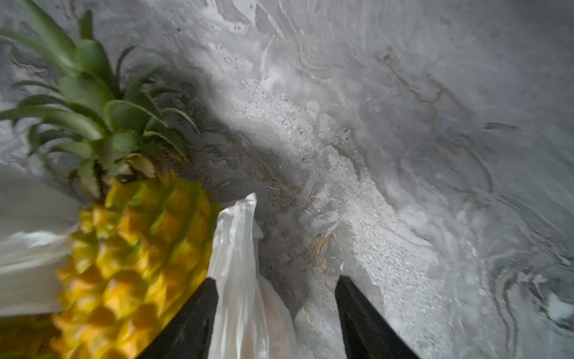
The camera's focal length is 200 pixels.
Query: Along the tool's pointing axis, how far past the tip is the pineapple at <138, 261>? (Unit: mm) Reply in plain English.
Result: Ignoring sideways offset, the pineapple at <138, 261> is ahead of the fingertips along the gripper's axis by 15 millimetres.
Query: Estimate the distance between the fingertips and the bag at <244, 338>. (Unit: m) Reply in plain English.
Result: From the fingertips, the distance to the bag at <244, 338> comes to 0.040 metres.
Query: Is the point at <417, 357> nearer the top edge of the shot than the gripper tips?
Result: No.
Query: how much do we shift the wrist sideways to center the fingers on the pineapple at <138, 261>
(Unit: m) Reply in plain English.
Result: To be in line with the pineapple at <138, 261>, the fingertips should slide 0.077 metres left.
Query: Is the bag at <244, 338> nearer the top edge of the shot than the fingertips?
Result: No.
